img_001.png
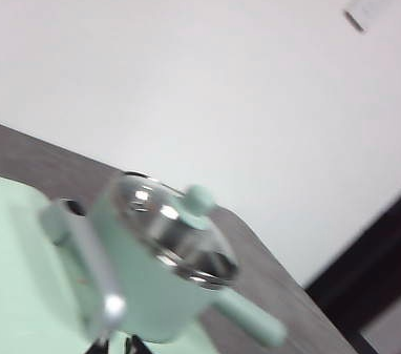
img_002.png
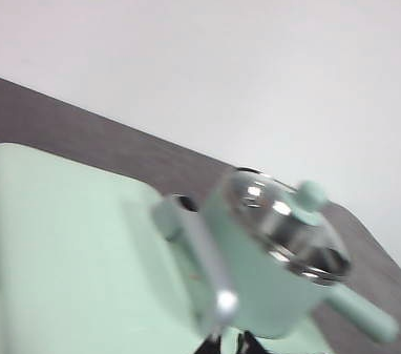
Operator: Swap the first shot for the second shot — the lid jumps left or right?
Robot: right
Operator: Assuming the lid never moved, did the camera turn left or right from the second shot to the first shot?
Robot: right
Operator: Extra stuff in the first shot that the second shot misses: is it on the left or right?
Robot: right
